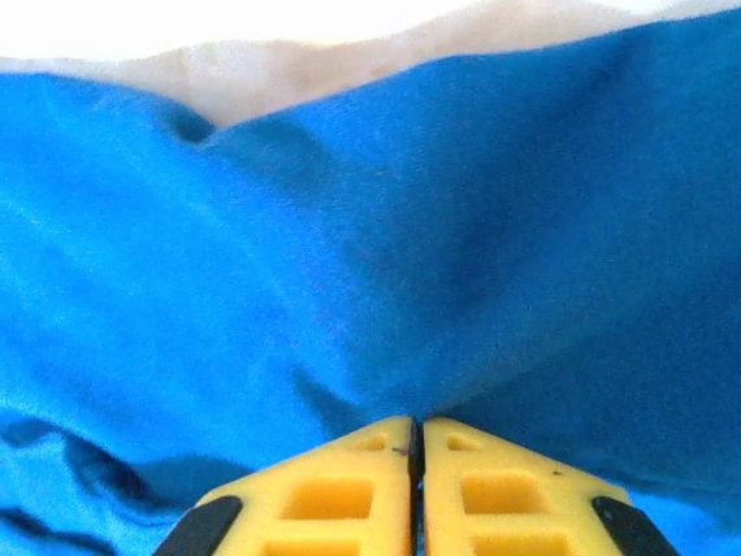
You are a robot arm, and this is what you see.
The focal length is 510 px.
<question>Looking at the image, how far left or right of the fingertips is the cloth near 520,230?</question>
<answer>It's 18 millimetres to the right.</answer>
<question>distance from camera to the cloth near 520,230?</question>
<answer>92 millimetres from the camera.</answer>
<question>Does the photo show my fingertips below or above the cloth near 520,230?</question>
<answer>In the photo, the fingertips are below the cloth near 520,230.</answer>
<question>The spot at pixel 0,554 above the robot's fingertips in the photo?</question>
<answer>No.</answer>
